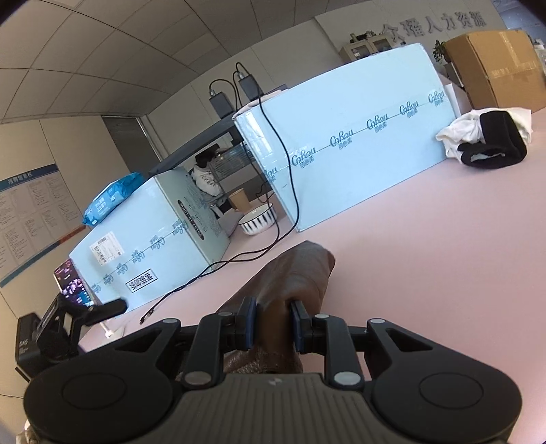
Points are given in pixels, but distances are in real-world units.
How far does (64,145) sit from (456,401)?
3.118 meters

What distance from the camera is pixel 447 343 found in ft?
0.542

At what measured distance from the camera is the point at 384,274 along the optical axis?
0.955 ft

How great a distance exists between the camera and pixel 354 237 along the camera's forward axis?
1.327ft

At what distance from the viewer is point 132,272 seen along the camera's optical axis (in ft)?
2.106

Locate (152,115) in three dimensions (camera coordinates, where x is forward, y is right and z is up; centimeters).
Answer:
(359.5, -207.4, 216.3)

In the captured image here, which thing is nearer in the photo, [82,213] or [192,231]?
[192,231]

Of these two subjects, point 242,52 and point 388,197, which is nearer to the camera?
point 388,197

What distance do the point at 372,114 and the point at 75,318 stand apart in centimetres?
57.0

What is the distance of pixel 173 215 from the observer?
22.12 inches

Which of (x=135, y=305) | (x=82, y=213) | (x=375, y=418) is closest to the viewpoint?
(x=375, y=418)

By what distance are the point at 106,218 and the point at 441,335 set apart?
72.8cm

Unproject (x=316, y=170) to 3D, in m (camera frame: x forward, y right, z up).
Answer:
(0.490, 0.083, 0.143)

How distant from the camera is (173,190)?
0.579 metres

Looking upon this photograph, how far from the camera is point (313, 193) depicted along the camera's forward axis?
1.671ft

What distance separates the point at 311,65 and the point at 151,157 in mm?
2878

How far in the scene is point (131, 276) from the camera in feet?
2.131

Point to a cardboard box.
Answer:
(495, 64)
